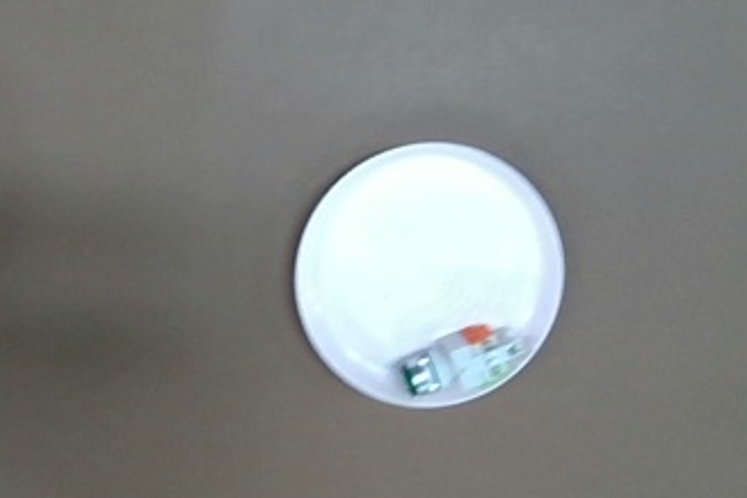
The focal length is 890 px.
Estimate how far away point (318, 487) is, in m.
0.646
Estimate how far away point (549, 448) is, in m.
0.644
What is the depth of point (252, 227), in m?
0.624
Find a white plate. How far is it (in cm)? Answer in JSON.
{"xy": [435, 241], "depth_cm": 62.3}
